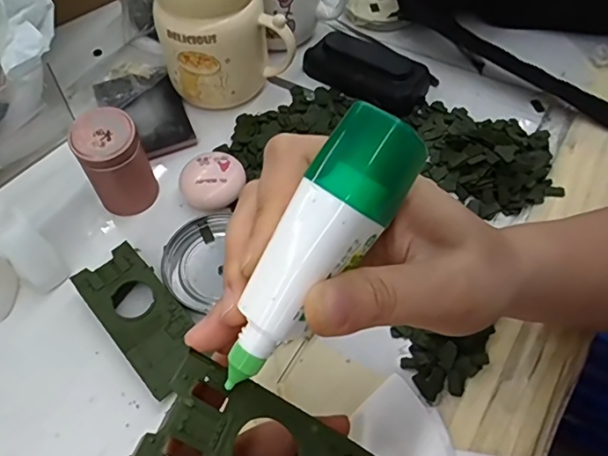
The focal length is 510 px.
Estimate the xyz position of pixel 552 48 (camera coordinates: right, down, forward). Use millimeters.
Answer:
(220, -159, 474)

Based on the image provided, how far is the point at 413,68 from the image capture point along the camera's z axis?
0.441 m

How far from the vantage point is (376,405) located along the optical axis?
293mm

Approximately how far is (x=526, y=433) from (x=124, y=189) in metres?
0.305

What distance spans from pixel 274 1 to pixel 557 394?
365 millimetres

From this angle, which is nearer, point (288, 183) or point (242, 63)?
point (288, 183)

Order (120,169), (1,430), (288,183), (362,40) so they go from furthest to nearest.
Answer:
(362,40), (120,169), (1,430), (288,183)

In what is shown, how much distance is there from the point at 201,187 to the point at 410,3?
0.854ft

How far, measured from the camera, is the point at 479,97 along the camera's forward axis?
0.450 metres

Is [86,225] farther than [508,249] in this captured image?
Yes

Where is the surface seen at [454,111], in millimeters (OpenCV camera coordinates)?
(125, -97, 437)

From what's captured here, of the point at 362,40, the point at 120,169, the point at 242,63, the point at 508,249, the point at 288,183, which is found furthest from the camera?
the point at 362,40

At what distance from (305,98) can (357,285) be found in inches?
12.56

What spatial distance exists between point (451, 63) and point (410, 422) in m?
0.327

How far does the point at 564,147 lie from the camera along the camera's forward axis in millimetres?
412

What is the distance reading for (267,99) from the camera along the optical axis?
0.450 meters

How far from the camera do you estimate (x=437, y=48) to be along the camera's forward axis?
1.551 ft

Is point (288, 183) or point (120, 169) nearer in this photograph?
point (288, 183)

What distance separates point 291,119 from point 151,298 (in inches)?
7.45

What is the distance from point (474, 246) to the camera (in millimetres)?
185

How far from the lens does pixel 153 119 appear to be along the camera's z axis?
16.93 inches

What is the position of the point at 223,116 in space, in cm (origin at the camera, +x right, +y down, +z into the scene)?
(-7.0, -9.5, 43.8)

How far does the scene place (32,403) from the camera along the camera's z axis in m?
0.306
